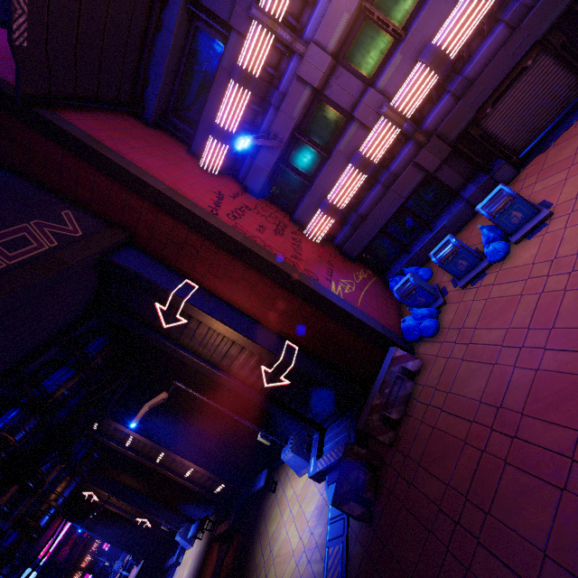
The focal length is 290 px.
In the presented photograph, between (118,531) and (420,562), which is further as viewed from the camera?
(118,531)

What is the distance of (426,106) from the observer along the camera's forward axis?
9.30 metres

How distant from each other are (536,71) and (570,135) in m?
2.18

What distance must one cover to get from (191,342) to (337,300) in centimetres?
510

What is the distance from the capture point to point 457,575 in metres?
4.68

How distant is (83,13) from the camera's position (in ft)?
24.4

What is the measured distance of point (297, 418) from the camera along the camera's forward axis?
10.3 m

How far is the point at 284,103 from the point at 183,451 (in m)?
15.3

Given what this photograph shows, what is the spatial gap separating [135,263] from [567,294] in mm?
10527

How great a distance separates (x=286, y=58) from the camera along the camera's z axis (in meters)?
9.42

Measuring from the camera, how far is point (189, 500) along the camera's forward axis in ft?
58.4

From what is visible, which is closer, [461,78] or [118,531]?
[461,78]

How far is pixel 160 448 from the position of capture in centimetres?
1354

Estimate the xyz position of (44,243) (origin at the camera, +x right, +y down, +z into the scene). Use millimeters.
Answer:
(-6099, -1139, 7215)

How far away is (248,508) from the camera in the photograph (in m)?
13.2

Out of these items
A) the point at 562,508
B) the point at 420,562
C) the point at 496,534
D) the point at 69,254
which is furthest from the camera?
the point at 69,254

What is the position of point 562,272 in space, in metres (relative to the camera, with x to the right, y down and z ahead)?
(5.72, -0.35, 6.05)

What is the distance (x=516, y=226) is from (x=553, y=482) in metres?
6.06

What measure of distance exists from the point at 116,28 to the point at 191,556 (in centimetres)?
2419

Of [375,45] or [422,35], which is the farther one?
[375,45]

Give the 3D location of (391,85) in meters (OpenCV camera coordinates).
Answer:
(3.14, -6.24, 8.86)

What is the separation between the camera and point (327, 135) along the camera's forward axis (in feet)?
34.5

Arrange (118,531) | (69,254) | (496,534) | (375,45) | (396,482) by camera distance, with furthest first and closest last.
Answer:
(118,531)
(375,45)
(69,254)
(396,482)
(496,534)
